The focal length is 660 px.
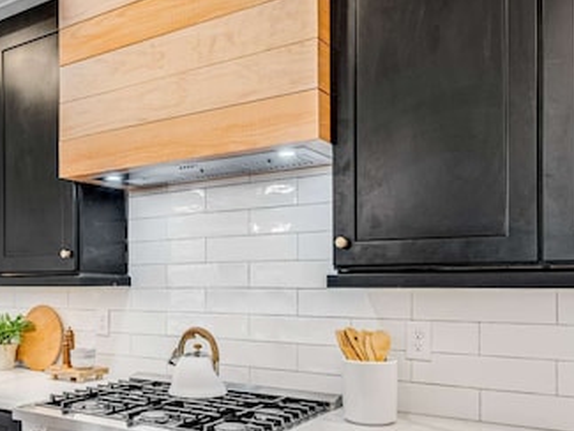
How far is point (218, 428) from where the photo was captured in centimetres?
186

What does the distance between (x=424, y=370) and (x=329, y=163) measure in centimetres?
76

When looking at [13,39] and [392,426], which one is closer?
[392,426]

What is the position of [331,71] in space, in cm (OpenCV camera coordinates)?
(12, -42, 201)

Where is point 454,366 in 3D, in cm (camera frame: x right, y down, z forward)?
(52, 48, 215)

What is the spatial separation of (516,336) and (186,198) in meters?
1.33

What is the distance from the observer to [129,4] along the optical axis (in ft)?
7.43

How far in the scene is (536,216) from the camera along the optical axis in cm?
173

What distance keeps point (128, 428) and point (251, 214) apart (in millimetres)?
960

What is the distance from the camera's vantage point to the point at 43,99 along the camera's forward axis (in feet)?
8.63

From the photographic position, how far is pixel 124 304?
9.25 feet

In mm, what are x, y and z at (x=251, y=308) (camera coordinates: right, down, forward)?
(-138, 357, 2508)

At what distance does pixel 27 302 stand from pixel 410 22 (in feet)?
7.44

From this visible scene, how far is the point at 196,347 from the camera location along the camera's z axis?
247 centimetres

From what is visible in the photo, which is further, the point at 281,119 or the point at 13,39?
the point at 13,39

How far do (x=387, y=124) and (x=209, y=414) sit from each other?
3.39 feet

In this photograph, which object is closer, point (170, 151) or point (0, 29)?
point (170, 151)

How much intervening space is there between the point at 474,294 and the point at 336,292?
45 cm

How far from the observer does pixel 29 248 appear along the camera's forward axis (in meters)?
2.64

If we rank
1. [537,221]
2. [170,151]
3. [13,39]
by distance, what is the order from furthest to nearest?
[13,39] → [170,151] → [537,221]

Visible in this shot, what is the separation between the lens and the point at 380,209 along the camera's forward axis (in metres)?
1.91

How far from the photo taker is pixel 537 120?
1.75 meters

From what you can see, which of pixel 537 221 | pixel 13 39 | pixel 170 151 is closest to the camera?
pixel 537 221
